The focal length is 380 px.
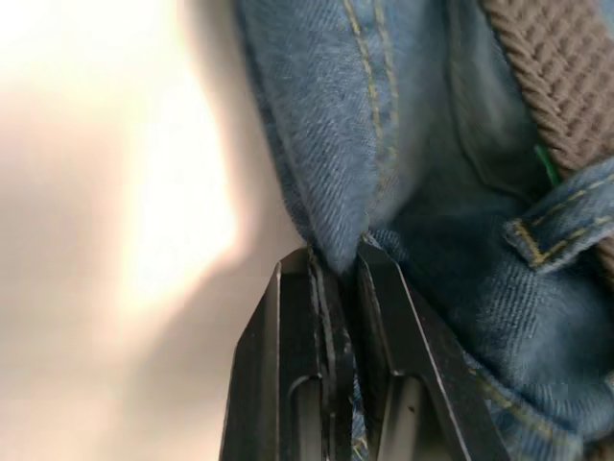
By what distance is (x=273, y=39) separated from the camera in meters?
0.072

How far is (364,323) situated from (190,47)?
0.069 metres

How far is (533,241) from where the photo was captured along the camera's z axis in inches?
3.09

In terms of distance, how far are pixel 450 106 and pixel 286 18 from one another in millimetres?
62

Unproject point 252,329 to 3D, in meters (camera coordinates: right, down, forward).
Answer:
(-0.009, 0.018, 0.066)

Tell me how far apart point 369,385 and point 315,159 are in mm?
43

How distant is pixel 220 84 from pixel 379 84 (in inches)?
1.47

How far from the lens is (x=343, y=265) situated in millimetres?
77

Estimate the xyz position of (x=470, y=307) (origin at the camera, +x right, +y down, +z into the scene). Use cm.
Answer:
(3.5, 1.7, 7.9)

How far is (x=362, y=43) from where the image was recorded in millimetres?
81

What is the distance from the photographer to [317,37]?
7.3cm

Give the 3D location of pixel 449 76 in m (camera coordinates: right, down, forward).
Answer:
(0.042, -0.044, 0.109)

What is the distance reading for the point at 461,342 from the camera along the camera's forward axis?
79 millimetres

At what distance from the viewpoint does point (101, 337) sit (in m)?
0.083

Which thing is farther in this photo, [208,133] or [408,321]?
[208,133]

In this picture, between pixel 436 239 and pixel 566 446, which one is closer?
pixel 566 446

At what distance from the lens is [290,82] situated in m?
0.073

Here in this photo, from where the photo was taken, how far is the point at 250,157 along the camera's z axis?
0.092 m

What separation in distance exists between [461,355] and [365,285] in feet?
0.067
